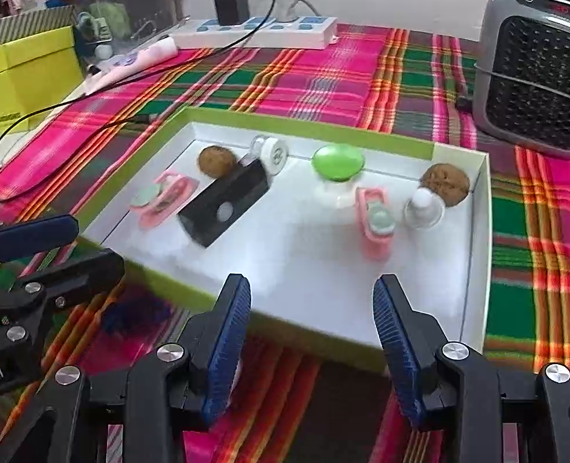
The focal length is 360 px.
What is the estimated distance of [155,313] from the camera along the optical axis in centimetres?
19.8

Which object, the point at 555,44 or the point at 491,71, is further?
the point at 491,71

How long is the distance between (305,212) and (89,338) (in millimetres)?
163

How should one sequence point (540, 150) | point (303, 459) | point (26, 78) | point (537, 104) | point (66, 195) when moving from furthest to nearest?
1. point (26, 78)
2. point (66, 195)
3. point (540, 150)
4. point (537, 104)
5. point (303, 459)

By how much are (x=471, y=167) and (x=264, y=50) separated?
0.338 meters

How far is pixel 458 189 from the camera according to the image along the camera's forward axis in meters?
0.203

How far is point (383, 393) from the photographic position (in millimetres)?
154

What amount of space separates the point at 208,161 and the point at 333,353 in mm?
161

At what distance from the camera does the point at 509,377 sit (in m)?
0.068

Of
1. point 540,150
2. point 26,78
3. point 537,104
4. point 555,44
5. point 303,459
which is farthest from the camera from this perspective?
point 26,78

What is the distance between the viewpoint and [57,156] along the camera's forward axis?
0.327m

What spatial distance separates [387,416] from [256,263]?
0.377 ft

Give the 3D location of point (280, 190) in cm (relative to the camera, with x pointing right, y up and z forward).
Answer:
(-0.3, 2.9, 25.0)

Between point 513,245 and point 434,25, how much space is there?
46.7cm

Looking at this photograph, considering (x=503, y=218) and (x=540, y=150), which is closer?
(x=503, y=218)

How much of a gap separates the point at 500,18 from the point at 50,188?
0.418m

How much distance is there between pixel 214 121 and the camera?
0.279 meters

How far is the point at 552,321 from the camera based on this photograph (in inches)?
6.21

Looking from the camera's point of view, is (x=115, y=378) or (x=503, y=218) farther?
(x=503, y=218)

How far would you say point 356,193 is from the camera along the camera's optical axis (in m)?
0.231

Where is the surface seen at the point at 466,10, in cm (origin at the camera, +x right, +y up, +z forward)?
(29.3, 35.5, 44.1)

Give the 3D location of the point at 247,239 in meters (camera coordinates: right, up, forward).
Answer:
(-0.023, -0.005, 0.225)

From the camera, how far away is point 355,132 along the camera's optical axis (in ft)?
0.762
